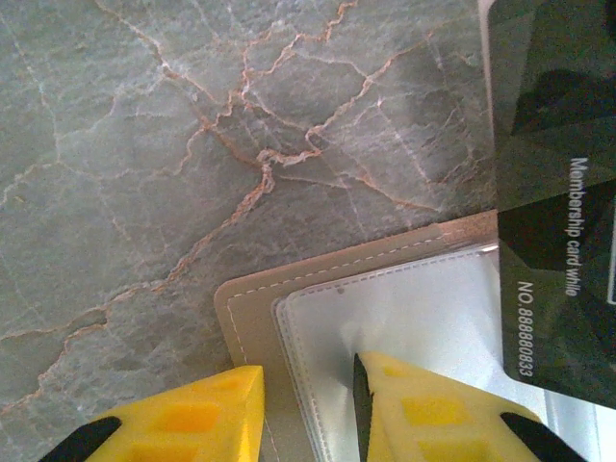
For the tool tip to get to the flat olive-tan folding card holder at (245, 313), move it 1.6 cm left, 1.2 cm up and 0.8 cm forward.
